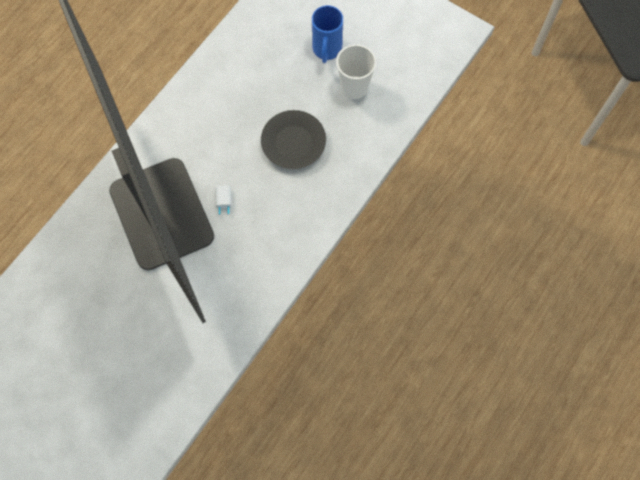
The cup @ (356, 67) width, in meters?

0.08 m.

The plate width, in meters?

0.14 m.

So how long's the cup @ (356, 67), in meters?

0.12 m.

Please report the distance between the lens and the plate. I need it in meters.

1.77 m.

